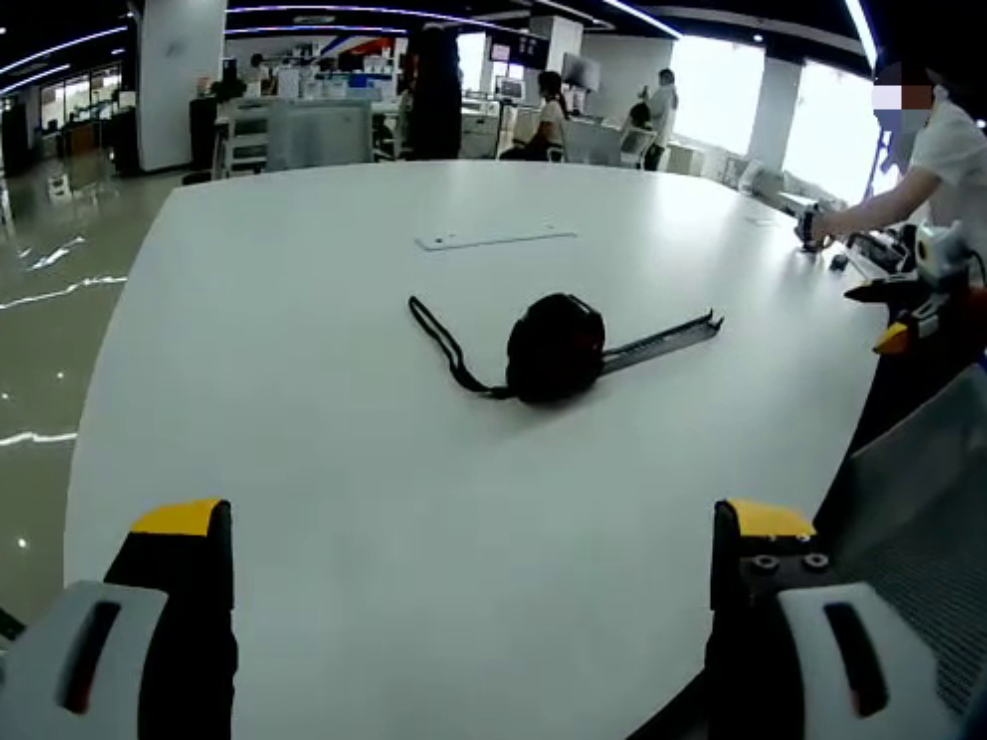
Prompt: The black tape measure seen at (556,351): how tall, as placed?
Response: approximately 8.1 cm

